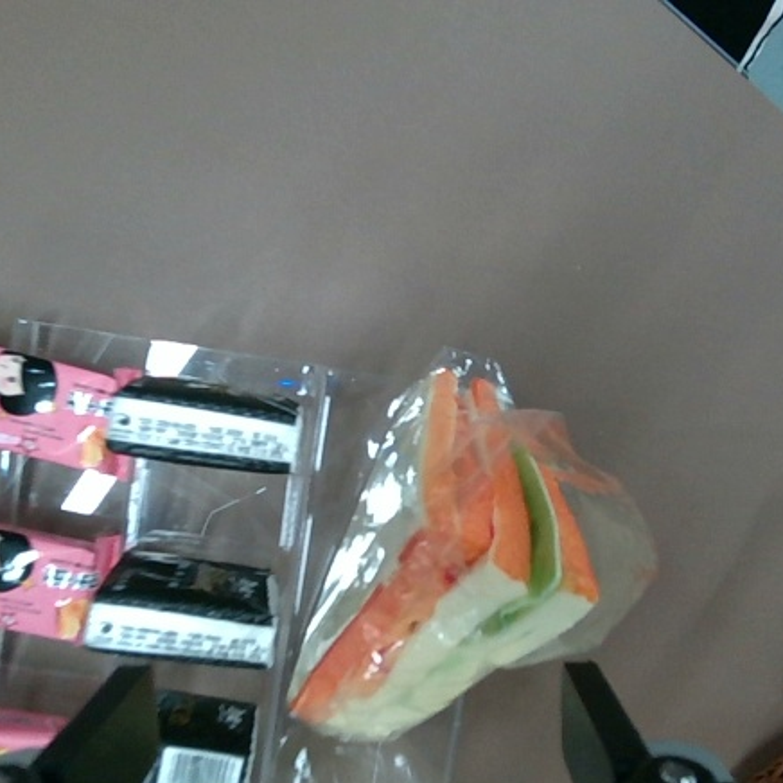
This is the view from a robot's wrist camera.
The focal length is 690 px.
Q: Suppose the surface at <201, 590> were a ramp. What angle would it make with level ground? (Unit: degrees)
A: 79°
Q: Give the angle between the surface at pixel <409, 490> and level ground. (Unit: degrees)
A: 85°
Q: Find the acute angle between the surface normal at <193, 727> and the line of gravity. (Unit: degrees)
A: 85°
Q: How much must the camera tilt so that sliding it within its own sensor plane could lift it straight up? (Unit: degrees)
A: 84°
